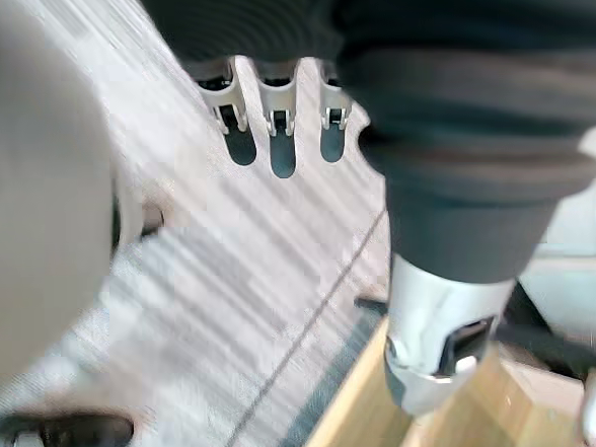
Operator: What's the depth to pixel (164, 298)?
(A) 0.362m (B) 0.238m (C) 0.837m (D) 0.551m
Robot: (D)
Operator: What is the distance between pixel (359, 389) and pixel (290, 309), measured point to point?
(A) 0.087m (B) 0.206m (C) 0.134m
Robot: (B)
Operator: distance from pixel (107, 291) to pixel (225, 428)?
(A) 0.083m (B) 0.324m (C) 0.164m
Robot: (B)
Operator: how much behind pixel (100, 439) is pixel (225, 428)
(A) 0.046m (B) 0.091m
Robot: (B)
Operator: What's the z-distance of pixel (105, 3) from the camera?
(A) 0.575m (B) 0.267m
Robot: (A)
